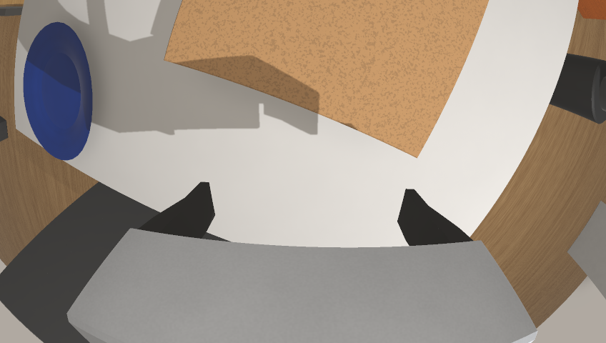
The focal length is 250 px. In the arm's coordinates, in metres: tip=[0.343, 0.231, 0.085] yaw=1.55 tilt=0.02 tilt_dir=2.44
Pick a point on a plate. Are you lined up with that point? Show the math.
Plate: at (58, 91)
Spot straight below the gripper: (307, 151)
Gap right in the picture ≈ -0.287 m
Gap up in the picture ≈ 0.075 m
Picture right, in the arm's axes = (cos(yaw), sin(yaw)) = (cos(1.55), sin(1.55)) = (0.021, 1.000)
Picture up, in the arm's axes = (-sin(yaw), cos(yaw)) = (-1.000, 0.021)
Move = gap right * picture right + gap up * picture up = -0.287 * (0.021, 1.000) + 0.075 * (-1.000, 0.021) = (-0.081, -0.285) m
Target = tip + move = (0.343, 0.231) + (-0.081, -0.285) = (0.262, -0.054) m
Distance to move = sqrt((-0.081)^2 + (-0.285)^2) = 0.296 m
Lined up (within 0.02 m)? 0.296 >= 0.02, so no
